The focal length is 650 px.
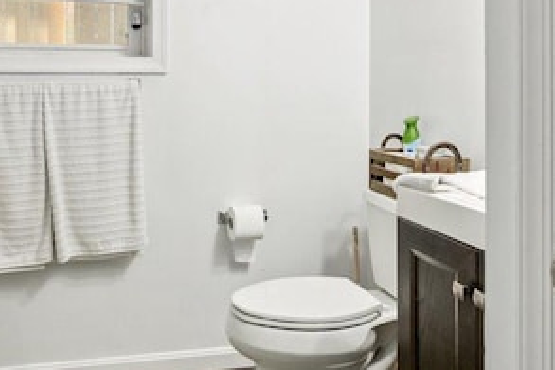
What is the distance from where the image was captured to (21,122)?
7.22ft

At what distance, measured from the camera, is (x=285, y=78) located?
8.55 ft

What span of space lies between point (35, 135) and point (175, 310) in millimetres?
859

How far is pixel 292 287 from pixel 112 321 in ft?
2.63

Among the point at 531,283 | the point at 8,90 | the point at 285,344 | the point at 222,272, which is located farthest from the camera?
the point at 222,272

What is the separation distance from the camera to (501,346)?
2.73ft

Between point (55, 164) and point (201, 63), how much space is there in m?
0.68

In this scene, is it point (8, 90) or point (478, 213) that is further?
point (8, 90)

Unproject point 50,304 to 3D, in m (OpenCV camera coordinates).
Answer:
(-0.85, 0.44, 2.36)

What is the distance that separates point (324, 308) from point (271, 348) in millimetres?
195

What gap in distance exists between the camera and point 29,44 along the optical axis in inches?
92.9

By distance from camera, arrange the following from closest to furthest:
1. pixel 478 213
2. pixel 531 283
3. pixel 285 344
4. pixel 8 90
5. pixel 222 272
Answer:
pixel 531 283, pixel 478 213, pixel 285 344, pixel 8 90, pixel 222 272

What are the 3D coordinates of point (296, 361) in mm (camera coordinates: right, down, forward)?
(45, 476, 1806)

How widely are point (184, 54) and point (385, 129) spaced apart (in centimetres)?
84

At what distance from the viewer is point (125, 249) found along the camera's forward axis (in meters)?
2.38

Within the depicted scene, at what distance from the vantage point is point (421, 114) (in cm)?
235

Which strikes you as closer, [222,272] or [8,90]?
[8,90]

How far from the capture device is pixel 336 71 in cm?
268

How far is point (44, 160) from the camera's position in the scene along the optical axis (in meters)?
2.25

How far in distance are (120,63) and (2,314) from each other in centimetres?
102

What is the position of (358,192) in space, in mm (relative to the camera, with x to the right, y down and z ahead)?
(328, 29, 2752)

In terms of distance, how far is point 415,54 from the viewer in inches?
93.6

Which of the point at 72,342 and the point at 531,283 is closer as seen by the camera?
the point at 531,283
